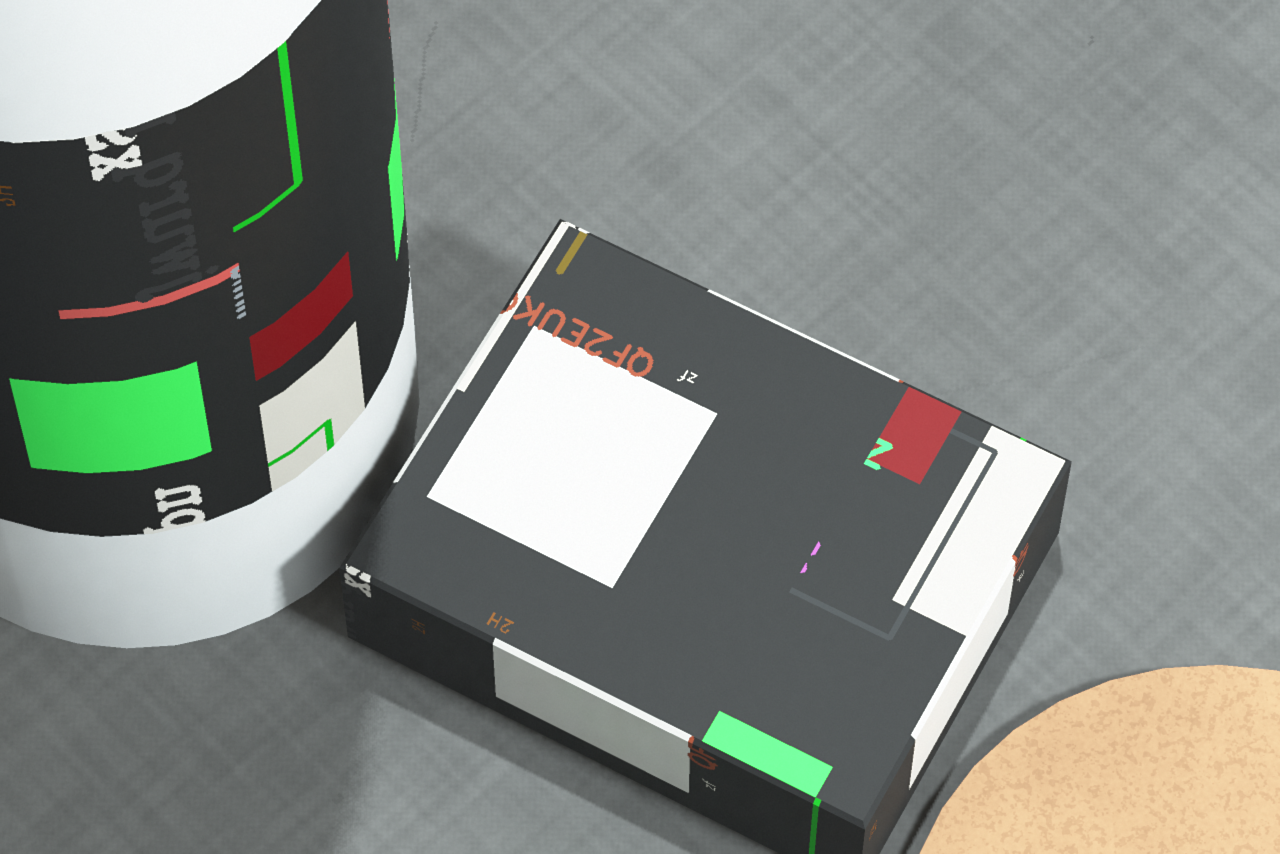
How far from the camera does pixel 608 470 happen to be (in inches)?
28.99

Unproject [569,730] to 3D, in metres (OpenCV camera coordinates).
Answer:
(-0.011, 0.046, 0.737)

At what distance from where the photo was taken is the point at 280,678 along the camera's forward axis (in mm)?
750

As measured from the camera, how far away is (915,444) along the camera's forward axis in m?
0.738

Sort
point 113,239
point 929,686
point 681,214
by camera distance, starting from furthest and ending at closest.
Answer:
point 681,214, point 929,686, point 113,239

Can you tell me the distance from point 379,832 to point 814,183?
134 millimetres

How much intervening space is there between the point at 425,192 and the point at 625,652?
10.4 cm

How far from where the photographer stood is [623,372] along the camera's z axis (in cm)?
74.4

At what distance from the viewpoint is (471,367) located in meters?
0.744

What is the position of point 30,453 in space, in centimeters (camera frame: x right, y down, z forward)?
(-8.8, 0.4, 69.4)

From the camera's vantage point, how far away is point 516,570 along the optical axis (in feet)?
2.390

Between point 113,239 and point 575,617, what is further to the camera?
point 575,617

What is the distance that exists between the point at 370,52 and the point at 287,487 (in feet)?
0.297

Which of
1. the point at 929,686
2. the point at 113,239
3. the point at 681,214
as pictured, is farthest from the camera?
the point at 681,214

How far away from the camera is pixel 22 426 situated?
68.6cm

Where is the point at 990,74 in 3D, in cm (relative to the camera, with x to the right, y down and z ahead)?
(5.8, -5.8, 80.0)

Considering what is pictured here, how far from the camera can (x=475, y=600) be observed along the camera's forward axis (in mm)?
726

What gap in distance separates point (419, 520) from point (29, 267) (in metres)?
0.107

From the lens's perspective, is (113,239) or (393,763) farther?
(393,763)

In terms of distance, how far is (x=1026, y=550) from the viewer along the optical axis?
2.414 feet

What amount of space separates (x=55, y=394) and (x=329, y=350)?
0.044 metres

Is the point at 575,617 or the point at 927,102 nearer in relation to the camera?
the point at 575,617

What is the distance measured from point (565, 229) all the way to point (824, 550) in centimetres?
6.8
